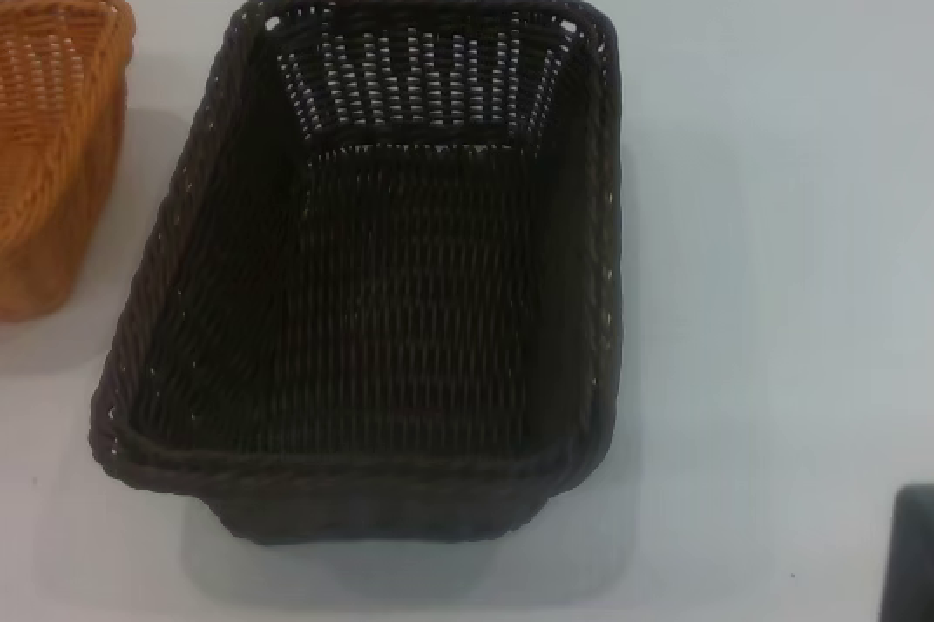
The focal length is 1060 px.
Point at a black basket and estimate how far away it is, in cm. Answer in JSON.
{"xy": [347, 471], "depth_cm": 38.0}
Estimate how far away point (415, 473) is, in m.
0.378
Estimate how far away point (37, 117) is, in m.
0.634
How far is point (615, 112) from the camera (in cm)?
52.2
